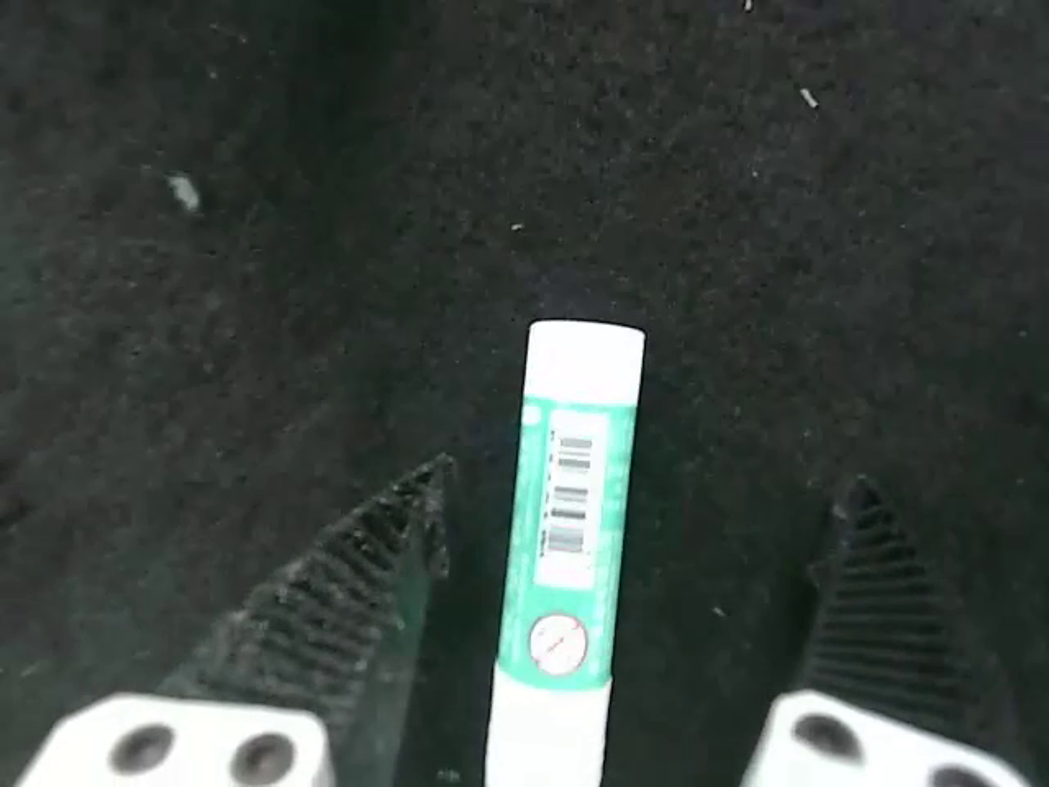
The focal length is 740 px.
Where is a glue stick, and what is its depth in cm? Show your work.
Position in the image: (551, 687)
Opposite edges: (511, 551), (620, 562)
Span in pixels = sqrt((620 - 511)^2 + (562 - 551)^2) = 110 px
Actual span ≈ 1.8 cm
Distance from the camera = focal length * actual span / span in pixels = 740 * 1.8 / 110 = 12.1 cm
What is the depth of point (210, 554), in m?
0.152
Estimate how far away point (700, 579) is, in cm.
14.1
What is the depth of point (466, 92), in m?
0.149
